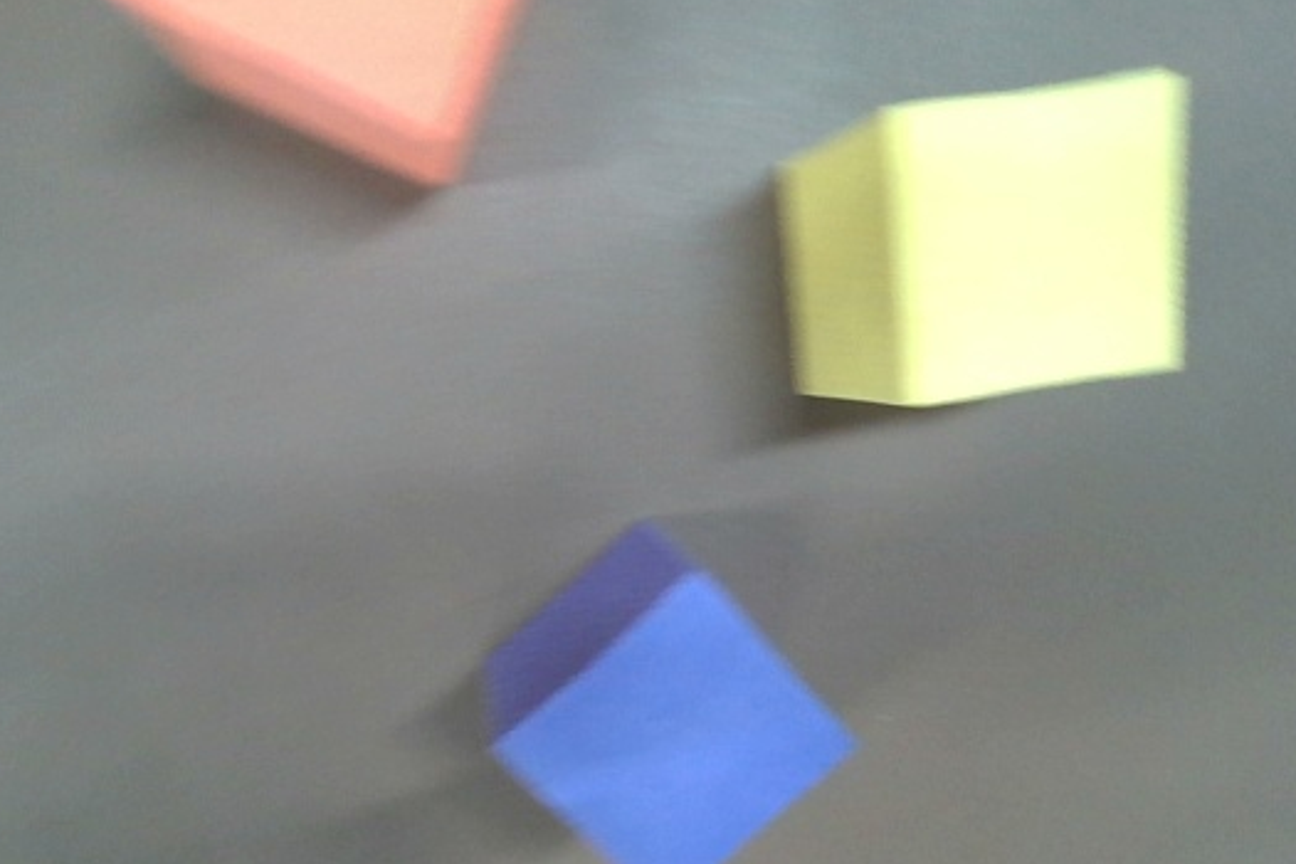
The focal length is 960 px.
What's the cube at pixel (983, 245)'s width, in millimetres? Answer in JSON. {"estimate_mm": 60}
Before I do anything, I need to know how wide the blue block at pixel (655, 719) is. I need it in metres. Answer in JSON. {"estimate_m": 0.079}
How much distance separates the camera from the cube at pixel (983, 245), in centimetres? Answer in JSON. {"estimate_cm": 19.5}
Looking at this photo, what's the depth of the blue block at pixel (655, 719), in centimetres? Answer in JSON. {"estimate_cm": 21.1}
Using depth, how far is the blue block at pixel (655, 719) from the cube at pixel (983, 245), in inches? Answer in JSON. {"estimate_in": 4.8}
